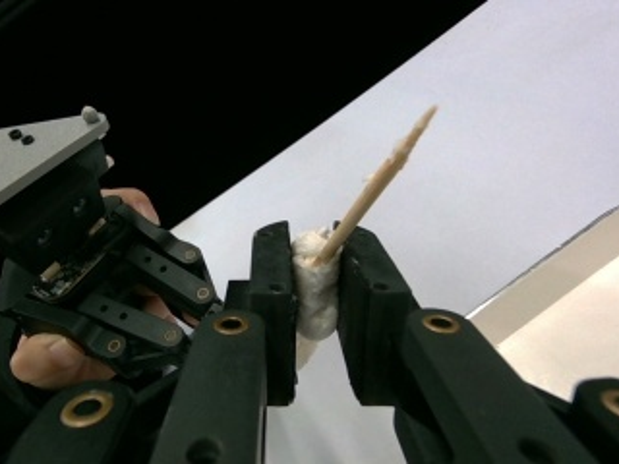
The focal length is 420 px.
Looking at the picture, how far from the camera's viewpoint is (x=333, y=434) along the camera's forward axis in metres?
0.19

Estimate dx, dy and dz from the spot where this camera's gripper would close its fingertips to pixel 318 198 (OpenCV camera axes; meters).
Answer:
(0.007, -0.035, 0.247)

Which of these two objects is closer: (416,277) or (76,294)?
(76,294)

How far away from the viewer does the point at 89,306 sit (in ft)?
0.56

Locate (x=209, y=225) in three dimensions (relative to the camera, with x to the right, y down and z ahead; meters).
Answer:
(-0.104, -0.007, 0.433)

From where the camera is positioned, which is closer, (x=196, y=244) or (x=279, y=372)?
(x=279, y=372)

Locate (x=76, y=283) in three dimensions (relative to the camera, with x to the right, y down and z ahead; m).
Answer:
(-0.098, 0.022, 0.169)

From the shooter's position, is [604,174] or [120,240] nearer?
[120,240]

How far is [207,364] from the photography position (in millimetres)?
60

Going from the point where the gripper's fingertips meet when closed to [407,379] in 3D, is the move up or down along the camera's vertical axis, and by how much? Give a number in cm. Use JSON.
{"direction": "down", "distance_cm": 1.9}

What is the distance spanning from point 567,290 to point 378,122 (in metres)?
0.26

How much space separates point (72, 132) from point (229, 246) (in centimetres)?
23.5

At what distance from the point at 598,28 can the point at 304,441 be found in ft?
1.19

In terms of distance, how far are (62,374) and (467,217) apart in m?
0.23

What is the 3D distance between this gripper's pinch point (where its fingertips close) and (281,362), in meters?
0.04

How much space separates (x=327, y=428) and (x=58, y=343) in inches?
4.93

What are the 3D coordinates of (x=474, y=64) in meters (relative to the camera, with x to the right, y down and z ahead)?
(0.150, -0.153, 0.396)

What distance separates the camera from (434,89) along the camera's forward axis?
0.40m

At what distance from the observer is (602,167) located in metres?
0.23

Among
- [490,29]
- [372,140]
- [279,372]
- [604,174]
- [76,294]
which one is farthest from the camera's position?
[490,29]

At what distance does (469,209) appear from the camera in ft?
0.84

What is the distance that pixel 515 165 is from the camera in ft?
0.87

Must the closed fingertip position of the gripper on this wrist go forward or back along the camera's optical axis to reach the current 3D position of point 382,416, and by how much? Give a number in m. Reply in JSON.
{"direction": "forward", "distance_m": 0.074}

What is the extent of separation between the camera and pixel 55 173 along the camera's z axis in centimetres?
15.3

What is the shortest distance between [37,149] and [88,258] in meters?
0.05

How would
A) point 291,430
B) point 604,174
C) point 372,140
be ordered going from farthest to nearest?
point 372,140
point 604,174
point 291,430

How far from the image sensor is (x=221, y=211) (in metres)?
0.44
